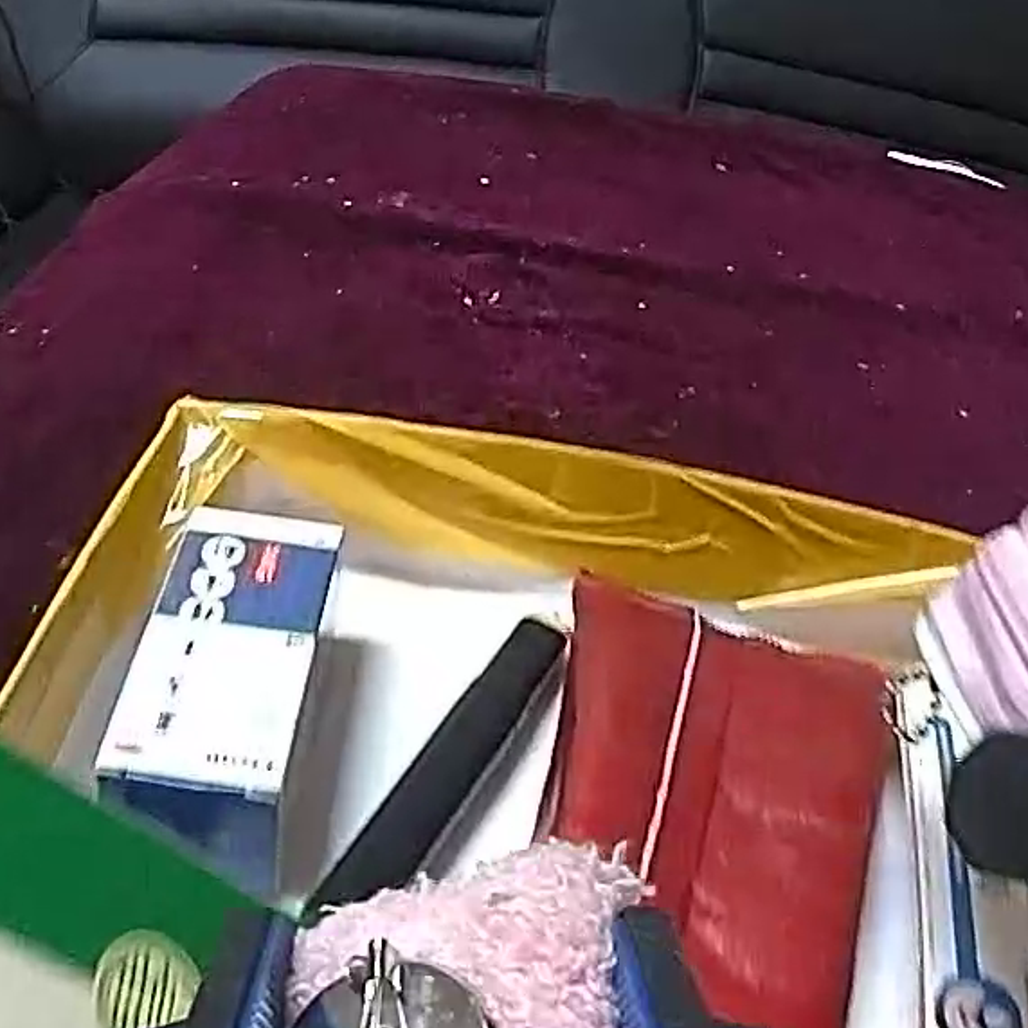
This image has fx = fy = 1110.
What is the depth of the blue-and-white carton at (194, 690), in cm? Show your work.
Real size: about 3.5 cm
Edge pixels: (124, 678), (303, 710)
Apparent size = sqrt((303 - 124)^2 + (710 - 678)^2) = 182 px
Distance from the camera = focal length * real size / apparent size = 1110 * 3.5 / 182 = 21.3 cm
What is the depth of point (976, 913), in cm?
20.3
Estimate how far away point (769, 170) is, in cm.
56.4
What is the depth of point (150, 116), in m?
1.280
